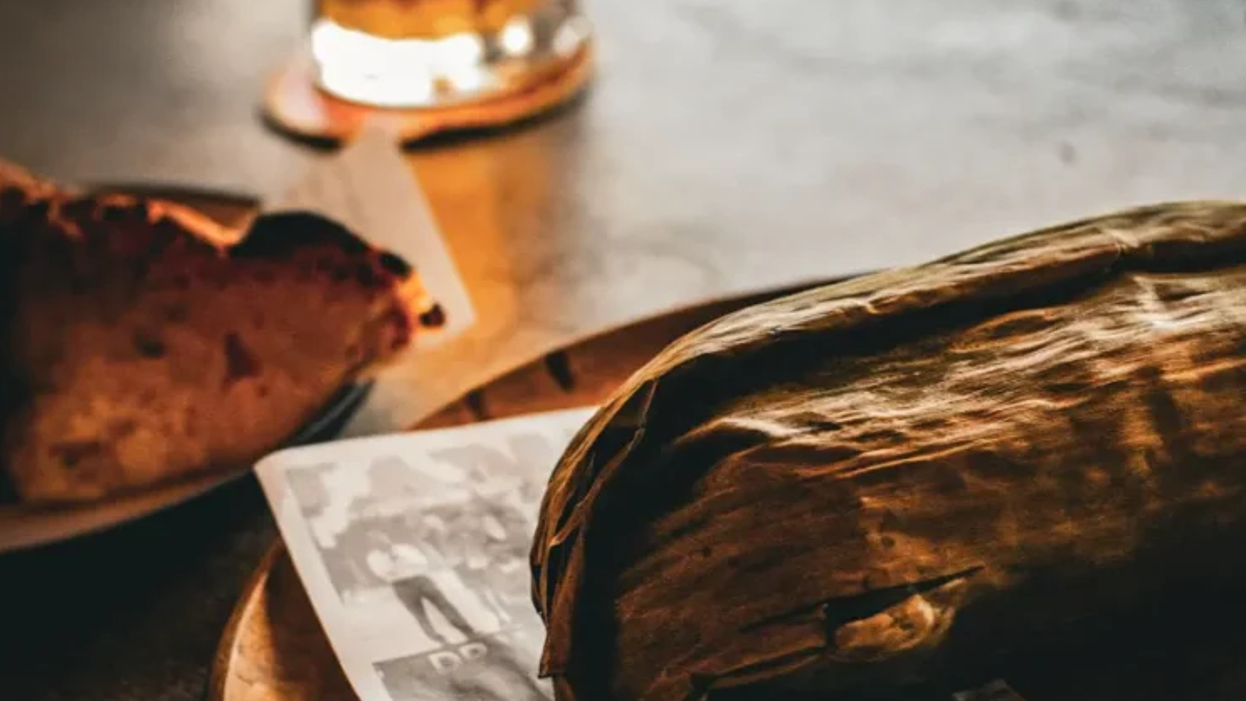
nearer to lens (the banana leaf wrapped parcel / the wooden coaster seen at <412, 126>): the banana leaf wrapped parcel
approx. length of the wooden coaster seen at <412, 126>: 3.7 in
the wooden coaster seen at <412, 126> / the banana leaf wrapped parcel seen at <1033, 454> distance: 13.3 in
